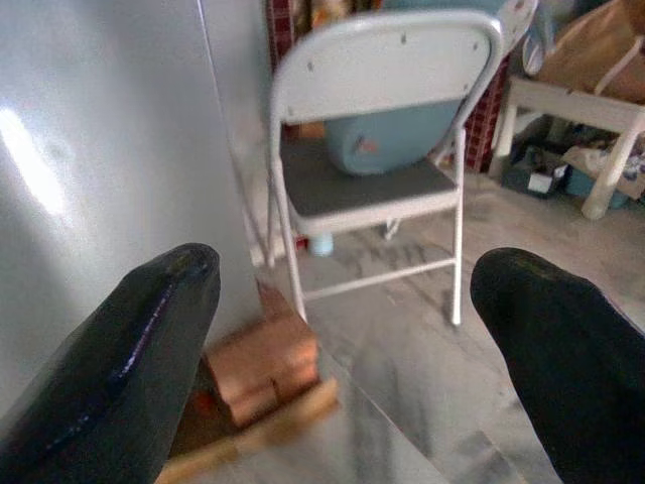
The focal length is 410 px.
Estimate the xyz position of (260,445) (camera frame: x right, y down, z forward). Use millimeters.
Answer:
(-130, 414, 838)

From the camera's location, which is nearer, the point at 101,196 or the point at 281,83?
the point at 101,196

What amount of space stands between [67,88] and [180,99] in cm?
13.5

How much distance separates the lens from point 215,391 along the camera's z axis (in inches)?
33.56

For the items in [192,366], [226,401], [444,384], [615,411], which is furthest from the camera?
[444,384]

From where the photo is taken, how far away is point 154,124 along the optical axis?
1.809 feet

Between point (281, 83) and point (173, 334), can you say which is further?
point (281, 83)

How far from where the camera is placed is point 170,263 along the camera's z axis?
0.261 ft

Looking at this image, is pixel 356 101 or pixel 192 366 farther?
pixel 356 101

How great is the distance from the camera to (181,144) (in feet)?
1.929

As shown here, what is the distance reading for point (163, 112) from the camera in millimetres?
553

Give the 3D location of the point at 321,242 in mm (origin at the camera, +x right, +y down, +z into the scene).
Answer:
(-7, 0, 1319)

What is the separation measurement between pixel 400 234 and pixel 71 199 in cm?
107.1

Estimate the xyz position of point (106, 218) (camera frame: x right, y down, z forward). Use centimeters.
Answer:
(-29.8, -3.3, 56.3)

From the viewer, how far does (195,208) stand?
64.3 centimetres

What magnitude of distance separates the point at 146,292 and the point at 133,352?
13 mm

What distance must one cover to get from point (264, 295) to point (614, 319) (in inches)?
34.54

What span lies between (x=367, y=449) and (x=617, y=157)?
3.990 ft

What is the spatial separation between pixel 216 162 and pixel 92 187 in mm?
176

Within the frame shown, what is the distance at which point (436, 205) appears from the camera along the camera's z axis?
89.5 centimetres

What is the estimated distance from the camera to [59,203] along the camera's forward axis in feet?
1.700

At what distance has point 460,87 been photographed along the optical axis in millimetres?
785

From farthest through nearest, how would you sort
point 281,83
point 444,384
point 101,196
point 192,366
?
point 444,384, point 281,83, point 101,196, point 192,366
